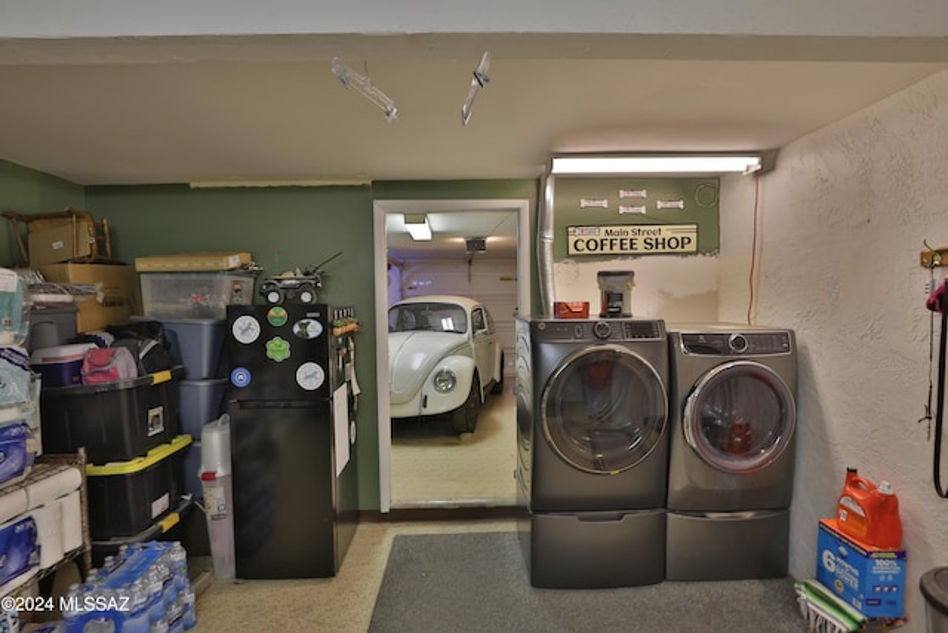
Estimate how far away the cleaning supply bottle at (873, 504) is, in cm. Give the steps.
Edge pixels: (857, 469), (857, 542)
Real size ~ 28.2 cm
Apparent size = 542 - 469 = 73 px
Focal length ~ 440 px
Depth = focal length * real size / apparent size = 440 * 28.2 / 73 = 170.0 cm
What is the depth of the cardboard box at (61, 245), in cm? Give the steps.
Edge pixels: (27, 242), (95, 242)
Real size ~ 37.0 cm
Apparent size = 95 - 27 = 68 px
Depth = focal length * real size / apparent size = 440 * 37.0 / 68 = 239.4 cm
